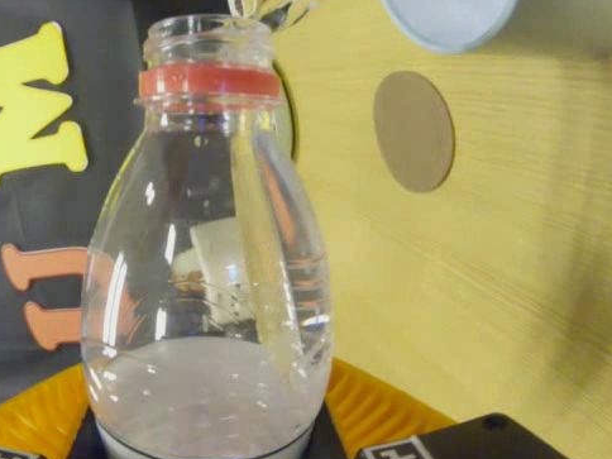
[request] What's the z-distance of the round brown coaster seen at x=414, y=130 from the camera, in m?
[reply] 0.273 meters.
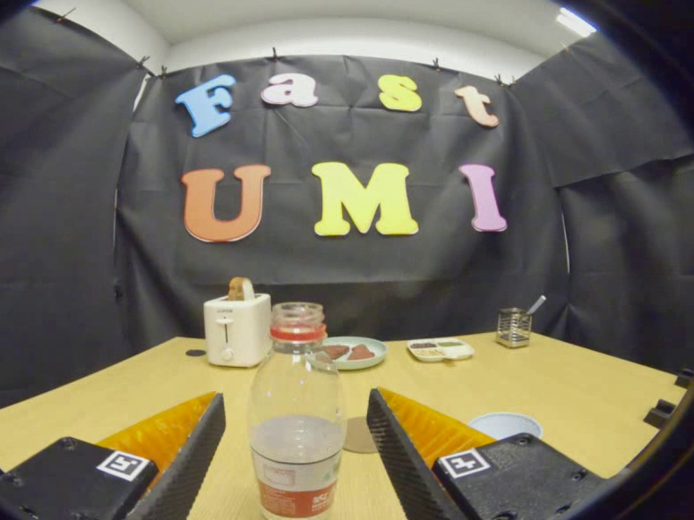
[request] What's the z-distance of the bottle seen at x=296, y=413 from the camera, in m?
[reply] 0.127 meters.
